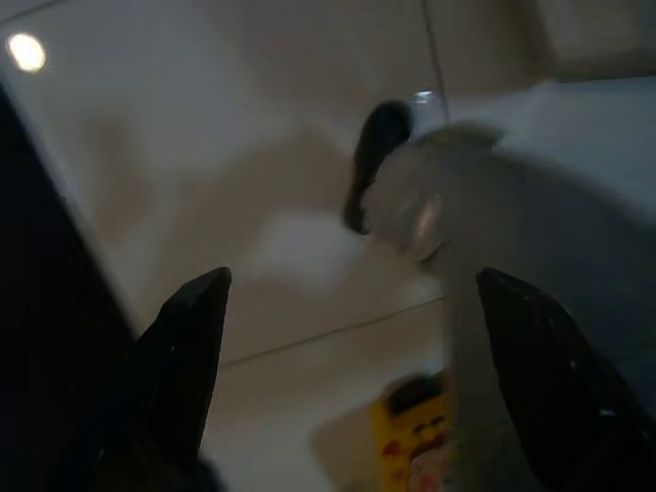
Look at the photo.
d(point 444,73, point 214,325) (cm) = 56
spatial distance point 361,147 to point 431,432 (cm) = 45
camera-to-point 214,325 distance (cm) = 10
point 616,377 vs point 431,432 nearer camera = point 616,377
